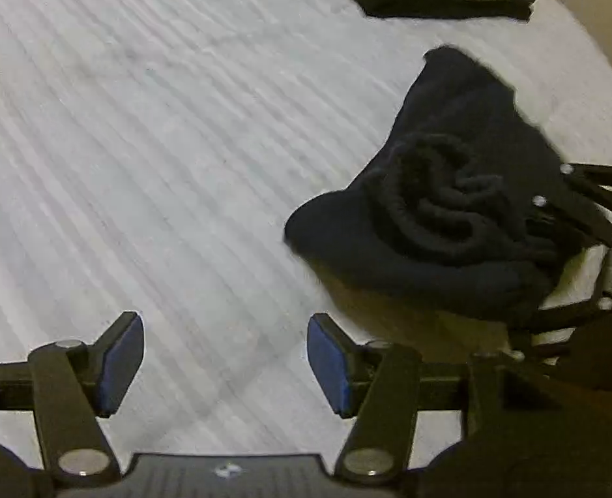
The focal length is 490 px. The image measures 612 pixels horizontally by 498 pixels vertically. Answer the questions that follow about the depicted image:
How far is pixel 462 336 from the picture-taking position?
37.4cm

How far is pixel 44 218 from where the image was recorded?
337 millimetres

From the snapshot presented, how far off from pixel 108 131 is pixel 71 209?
0.286 ft

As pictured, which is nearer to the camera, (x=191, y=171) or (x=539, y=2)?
(x=191, y=171)

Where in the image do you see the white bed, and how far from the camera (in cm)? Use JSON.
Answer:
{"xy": [8, 101], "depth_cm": 38.3}

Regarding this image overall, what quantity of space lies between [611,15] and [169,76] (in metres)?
1.64

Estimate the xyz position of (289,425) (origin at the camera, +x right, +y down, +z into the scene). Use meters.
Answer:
(-0.009, 0.119, 0.313)

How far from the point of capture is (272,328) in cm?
34.3

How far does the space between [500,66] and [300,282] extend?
43.6 cm

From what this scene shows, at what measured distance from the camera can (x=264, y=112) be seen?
0.44 metres

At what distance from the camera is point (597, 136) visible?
1.890 ft

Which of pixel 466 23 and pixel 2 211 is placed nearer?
pixel 2 211

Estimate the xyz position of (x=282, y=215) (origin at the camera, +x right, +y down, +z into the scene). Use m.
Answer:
(-0.019, -0.027, 0.390)

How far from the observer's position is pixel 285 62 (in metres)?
0.49

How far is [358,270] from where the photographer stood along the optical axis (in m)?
0.33

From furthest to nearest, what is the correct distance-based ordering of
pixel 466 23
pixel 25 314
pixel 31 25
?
1. pixel 466 23
2. pixel 31 25
3. pixel 25 314

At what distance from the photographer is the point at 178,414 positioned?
0.30 m

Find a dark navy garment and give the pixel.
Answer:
(444, 186)

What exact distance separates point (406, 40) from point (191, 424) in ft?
1.65
